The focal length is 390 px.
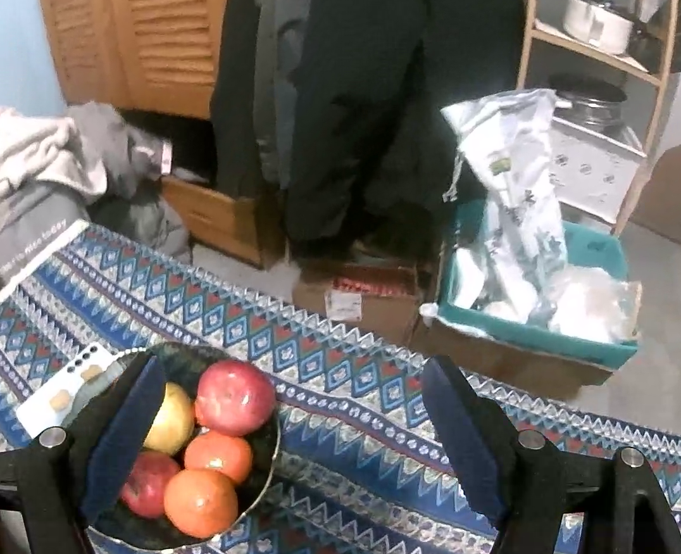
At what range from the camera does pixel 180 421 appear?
13.62 inches

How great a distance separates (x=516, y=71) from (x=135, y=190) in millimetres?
884

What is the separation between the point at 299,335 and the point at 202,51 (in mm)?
592

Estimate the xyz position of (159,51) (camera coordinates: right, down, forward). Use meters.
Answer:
(-0.385, -0.495, 0.686)

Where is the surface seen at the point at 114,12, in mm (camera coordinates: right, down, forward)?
(-509, -616, 640)

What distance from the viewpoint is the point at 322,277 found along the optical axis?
0.90 m

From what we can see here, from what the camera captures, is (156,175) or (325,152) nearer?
(325,152)

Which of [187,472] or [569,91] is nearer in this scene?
[187,472]

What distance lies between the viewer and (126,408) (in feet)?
0.25

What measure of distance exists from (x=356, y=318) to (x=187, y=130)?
719 mm

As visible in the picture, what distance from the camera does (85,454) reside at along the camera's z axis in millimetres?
60

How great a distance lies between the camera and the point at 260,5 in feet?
1.60

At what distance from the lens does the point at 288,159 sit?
0.62 meters

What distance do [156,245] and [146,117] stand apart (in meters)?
0.38

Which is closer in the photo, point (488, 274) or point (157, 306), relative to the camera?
point (157, 306)

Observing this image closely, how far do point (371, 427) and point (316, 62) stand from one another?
0.47m

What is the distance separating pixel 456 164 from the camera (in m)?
0.52

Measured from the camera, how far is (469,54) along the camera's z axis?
50.4 centimetres

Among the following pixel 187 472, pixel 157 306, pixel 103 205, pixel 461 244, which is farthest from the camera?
pixel 103 205

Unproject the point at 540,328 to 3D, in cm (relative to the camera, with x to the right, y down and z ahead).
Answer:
(29.3, 7.7, 51.3)

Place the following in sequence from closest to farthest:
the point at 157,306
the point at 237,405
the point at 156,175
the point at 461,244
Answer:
the point at 237,405 → the point at 157,306 → the point at 461,244 → the point at 156,175

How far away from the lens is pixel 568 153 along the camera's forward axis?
0.62 meters

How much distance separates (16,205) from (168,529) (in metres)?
0.55
